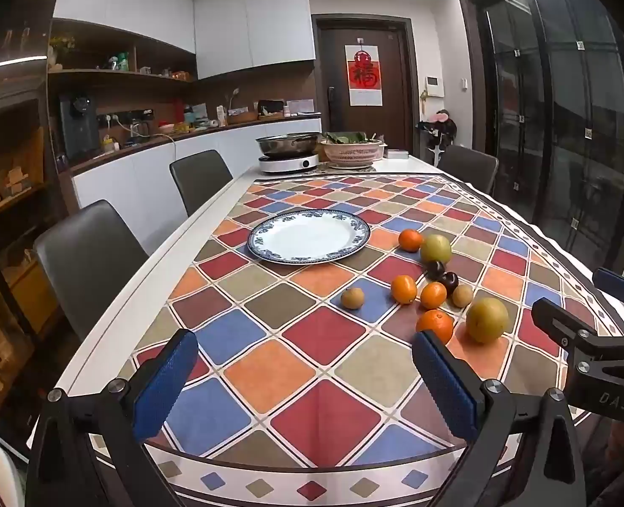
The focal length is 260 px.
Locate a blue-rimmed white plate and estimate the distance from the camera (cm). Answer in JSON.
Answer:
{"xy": [308, 235], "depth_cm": 47.1}

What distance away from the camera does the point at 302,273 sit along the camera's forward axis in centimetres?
37.5

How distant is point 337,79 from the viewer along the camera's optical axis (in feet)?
6.970

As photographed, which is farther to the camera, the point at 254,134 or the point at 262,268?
the point at 254,134

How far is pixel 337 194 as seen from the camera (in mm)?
690

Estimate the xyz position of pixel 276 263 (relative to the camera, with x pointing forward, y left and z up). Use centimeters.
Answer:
(40.2, 5.5, -1.6)

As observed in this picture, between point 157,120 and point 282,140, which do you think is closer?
point 282,140

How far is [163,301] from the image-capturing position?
33.0 centimetres

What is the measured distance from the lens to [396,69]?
2036mm

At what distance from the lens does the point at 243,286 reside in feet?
1.167

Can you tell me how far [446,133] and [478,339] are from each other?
7.497 ft

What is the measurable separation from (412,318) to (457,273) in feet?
0.419

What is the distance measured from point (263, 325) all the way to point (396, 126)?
2.641 metres

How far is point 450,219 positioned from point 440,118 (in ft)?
6.712

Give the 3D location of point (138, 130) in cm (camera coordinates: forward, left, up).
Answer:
(130.3, 114.3, 82.5)

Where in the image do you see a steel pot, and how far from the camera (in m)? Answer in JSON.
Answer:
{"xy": [289, 152], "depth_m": 0.953}

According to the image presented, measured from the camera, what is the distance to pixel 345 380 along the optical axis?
0.704 feet

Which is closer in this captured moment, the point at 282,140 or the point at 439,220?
the point at 439,220

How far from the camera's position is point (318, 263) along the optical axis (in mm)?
371
